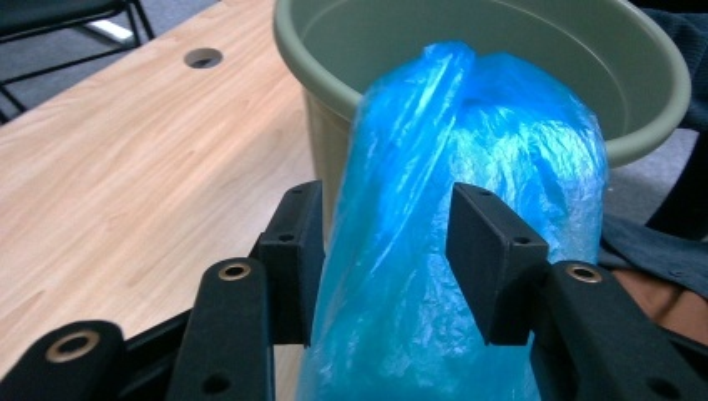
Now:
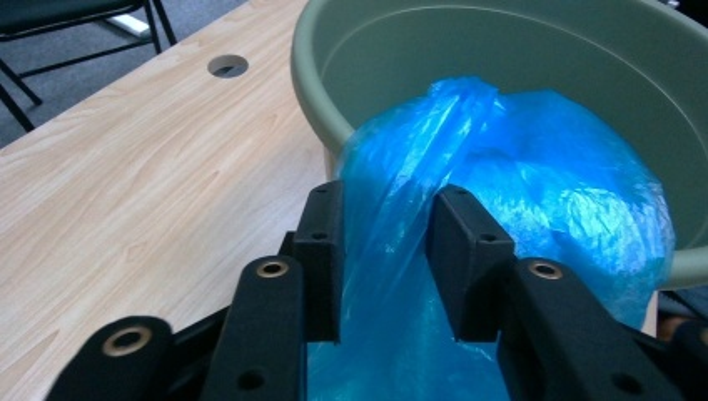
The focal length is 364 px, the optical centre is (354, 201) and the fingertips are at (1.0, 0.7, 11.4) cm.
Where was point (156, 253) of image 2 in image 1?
[135, 222]
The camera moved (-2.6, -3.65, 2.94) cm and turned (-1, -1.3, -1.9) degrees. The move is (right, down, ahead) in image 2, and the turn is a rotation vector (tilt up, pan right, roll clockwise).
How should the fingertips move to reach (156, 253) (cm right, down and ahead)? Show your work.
In image 1: (135, 222)
Lens distortion: small
With the camera's turn undone = (135, 222) rotated by (1, 1.3, 1.9) degrees = (146, 208)
Shift in y = 208 - 253 = -45 px
Pixels from centre = 208 - 201 = 7 px
Depth = (focal length * move down - pixels from centre * move ahead) / shift = (364 * (-3.65) - 7 * 2.94) / (-45) = (-1328.6 - 20.58) / (-45) = -1349.18 / (-45) = 30.0 cm
Right of the camera ≈ -16.5 cm
Down from the camera ≈ 4.3 cm
Offset = (right, down, depth) - fingertips = (-16.5, 4.3, 30.0) - (1.0, 0.7, 11.4) = (-17.5, 3.6, 18.6) cm
Between the fingers? no
